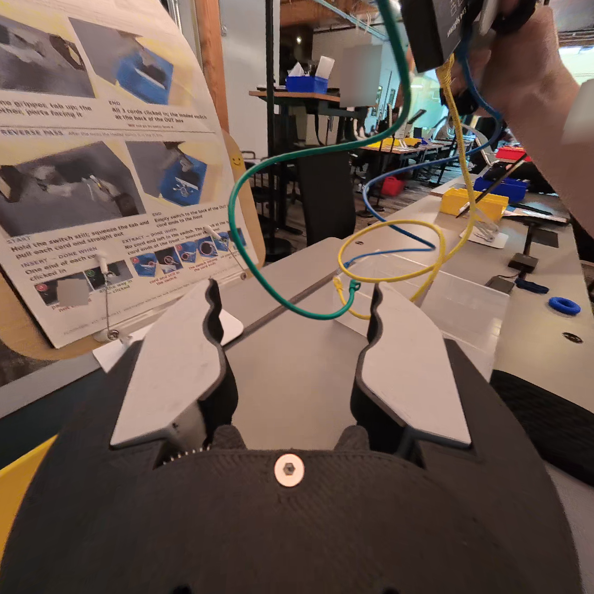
The vector from the wooden stand at (252, 220) to the switch at (434, 29) has a length of 0.309 meters.
A string stretched from the spot at pixel (307, 73) to the grey table at (289, 369) would measure 2.425 meters.
From where the picture was taken, the spot at pixel (557, 210) is about 1.486 meters away.
Going straight from the spot at pixel (557, 210) to the spot at pixel (494, 62) covers 1.823 meters.
In camera coordinates, the wooden stand at (252, 220) has a depth of 0.433 meters.
From where the picture was taken, the grey table at (289, 369) is about 0.433 meters away.
The distance from the camera to the switch at (434, 29) comes out to 0.215 meters.
